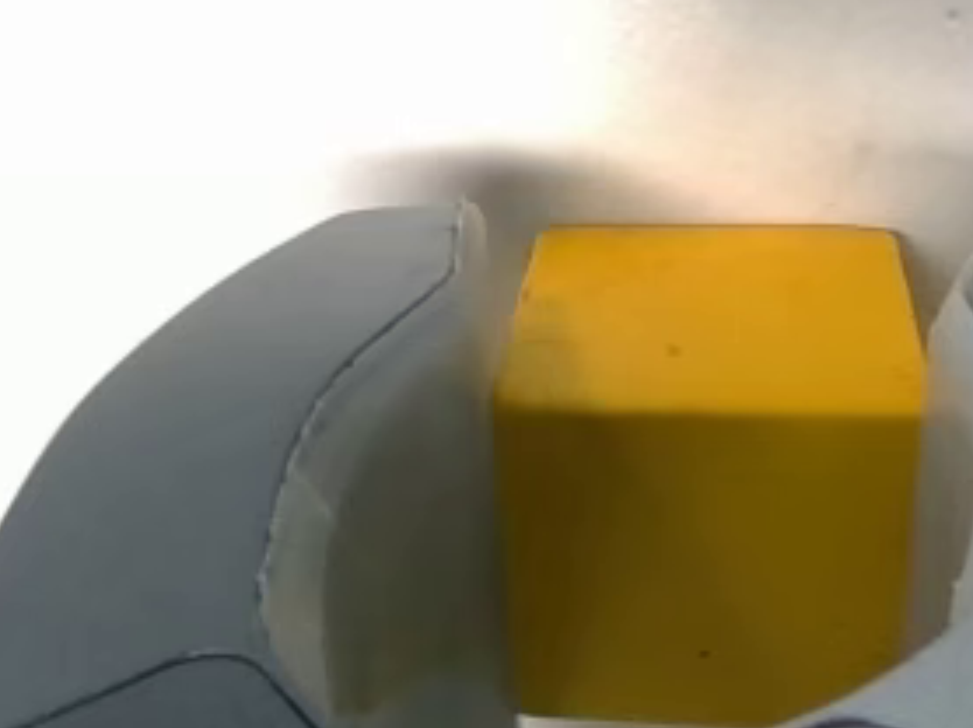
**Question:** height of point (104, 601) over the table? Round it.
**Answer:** About 0.09 meters

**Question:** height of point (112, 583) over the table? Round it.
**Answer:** About 0.08 meters

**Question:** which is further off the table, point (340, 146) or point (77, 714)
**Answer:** Point (77, 714)

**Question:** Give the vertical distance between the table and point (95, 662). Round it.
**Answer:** About 0.09 meters

